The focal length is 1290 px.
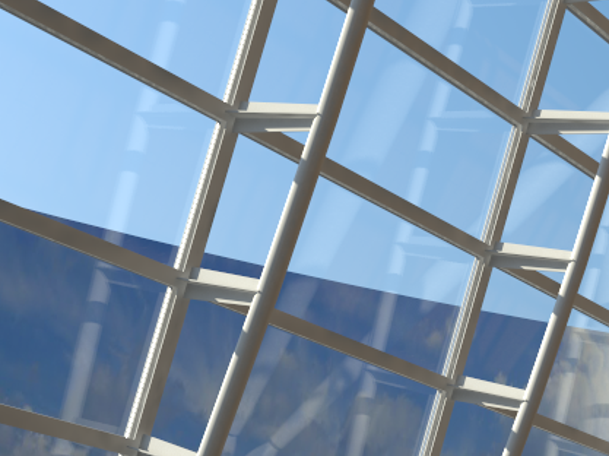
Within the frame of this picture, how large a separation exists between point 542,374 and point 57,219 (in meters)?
3.73

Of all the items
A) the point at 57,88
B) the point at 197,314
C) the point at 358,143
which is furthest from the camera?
the point at 358,143

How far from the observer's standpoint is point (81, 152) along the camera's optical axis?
8.08 m

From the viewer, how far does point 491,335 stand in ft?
34.6

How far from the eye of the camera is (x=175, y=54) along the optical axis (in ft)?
27.8

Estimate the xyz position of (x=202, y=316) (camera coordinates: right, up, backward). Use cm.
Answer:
(-67, -59, -868)

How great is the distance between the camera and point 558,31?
10726 millimetres

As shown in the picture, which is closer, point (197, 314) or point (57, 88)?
point (57, 88)

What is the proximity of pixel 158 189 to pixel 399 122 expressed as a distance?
214 centimetres

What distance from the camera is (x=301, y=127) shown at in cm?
816

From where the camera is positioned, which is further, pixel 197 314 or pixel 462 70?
pixel 462 70

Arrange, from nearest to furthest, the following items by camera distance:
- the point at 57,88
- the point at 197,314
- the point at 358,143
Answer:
1. the point at 57,88
2. the point at 197,314
3. the point at 358,143

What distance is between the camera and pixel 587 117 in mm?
10119

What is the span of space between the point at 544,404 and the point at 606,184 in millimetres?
2278

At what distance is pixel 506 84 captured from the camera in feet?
34.4

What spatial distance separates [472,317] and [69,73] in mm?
3829

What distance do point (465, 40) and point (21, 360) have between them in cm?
429

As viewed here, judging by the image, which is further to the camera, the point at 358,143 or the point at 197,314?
the point at 358,143

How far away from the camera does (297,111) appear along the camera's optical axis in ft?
26.6

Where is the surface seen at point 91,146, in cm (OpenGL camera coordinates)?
(-125, 46, -812)

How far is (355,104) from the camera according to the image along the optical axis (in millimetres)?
9454

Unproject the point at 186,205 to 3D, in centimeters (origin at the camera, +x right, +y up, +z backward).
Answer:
(-74, 13, -857)

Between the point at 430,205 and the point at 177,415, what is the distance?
8.82 ft
